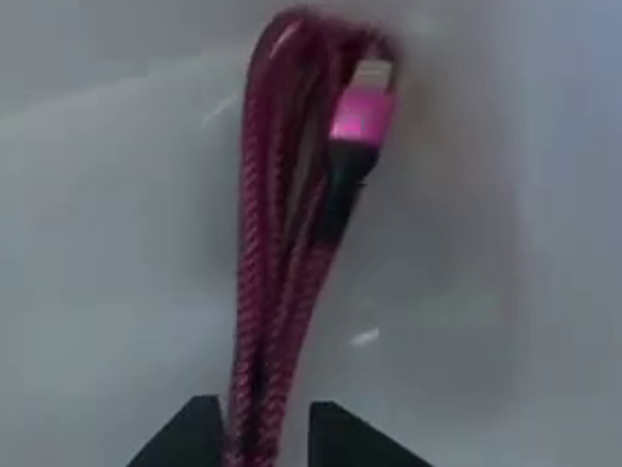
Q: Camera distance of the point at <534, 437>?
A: ~15.0 centimeters.
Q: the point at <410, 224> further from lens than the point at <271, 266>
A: Yes.
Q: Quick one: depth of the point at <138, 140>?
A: ~15.2 centimeters.
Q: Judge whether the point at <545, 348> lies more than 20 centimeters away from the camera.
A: No.
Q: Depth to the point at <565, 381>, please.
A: ~15.3 centimeters.
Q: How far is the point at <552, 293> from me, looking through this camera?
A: ~15.6 centimeters.
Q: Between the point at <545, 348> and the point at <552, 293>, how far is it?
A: ~1.2 centimeters.
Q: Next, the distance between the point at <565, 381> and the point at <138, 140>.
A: ~10.2 centimeters.
